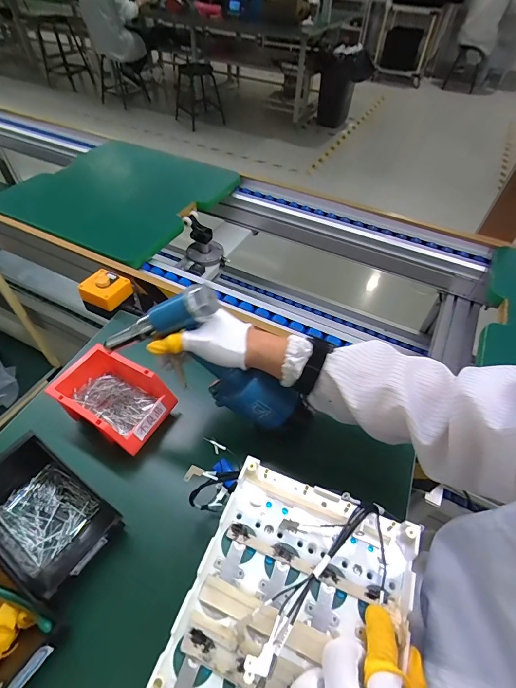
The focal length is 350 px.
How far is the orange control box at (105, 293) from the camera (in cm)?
73.3
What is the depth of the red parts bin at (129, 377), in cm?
54.0
